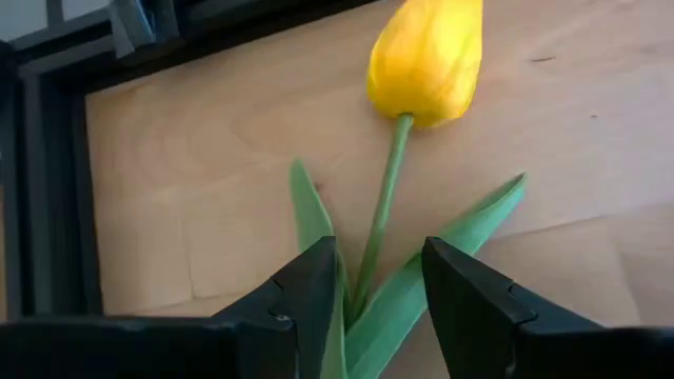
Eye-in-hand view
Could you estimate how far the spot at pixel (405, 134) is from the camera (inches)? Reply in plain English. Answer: The spot at pixel (405, 134) is at a depth of 4.8 in.
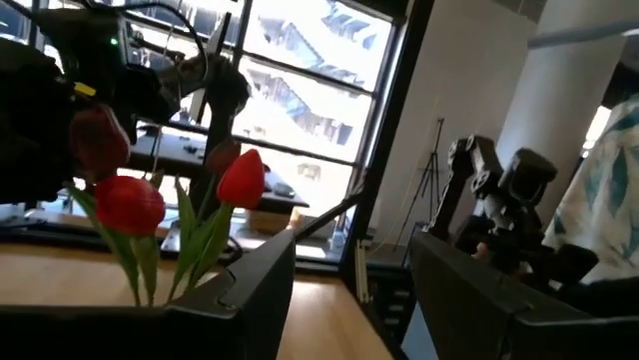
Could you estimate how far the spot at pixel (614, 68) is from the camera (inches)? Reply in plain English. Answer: The spot at pixel (614, 68) is at a depth of 96.4 in.
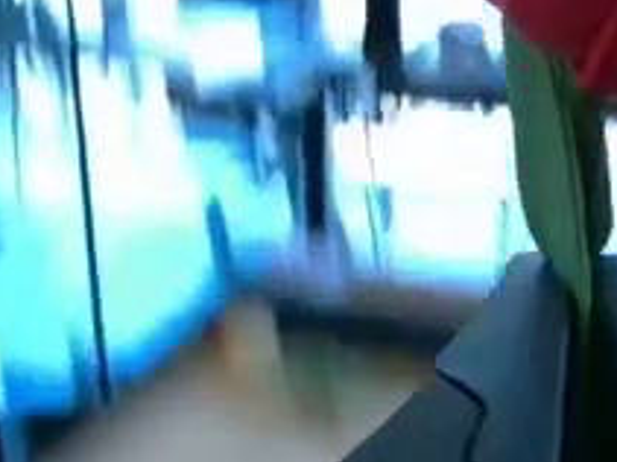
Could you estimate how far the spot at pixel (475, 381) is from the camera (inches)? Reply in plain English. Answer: The spot at pixel (475, 381) is at a depth of 2.9 in.
